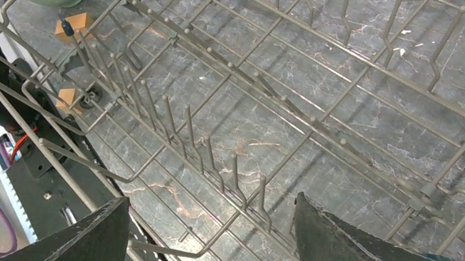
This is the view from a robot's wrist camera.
side shift to align with the dish rack at [352, 85] - Right by 14.6 cm
the dish rack at [352, 85] ahead of fingertips along the tool axis - 21.6 cm
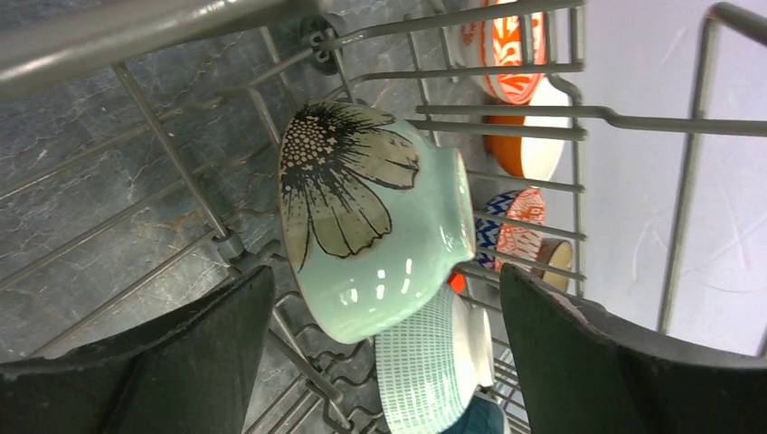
side shift to align with the dish rack at [334, 382] - Left by 4.3 cm
the dish rack at [334, 382] ahead of fingertips along the tool axis - 1.9 cm
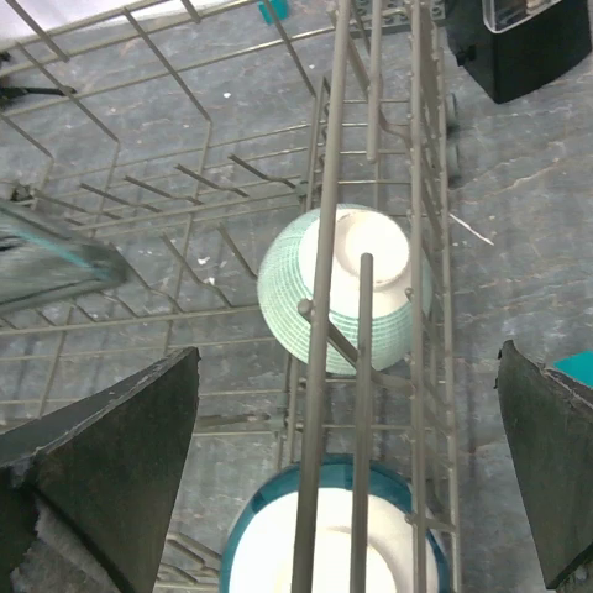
side shift to align with the dish rack at [200, 235] - Left by 14.1 cm
the dish rack at [200, 235] ahead of fingertips along the tool axis - 28.0 cm
